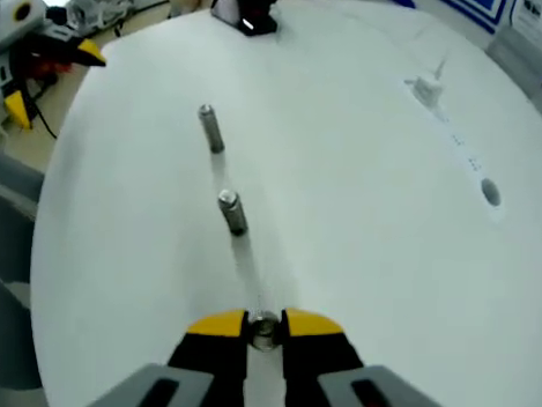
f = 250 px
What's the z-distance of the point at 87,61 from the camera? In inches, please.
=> Around 7.2 inches.
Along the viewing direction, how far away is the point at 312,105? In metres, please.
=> Around 0.279 metres.
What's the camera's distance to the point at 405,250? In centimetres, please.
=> Around 19.5 centimetres.
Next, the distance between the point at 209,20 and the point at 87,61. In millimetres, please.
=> Around 381 millimetres.
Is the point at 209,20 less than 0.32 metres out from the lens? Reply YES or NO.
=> NO.
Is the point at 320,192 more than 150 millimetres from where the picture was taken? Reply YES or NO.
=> YES.
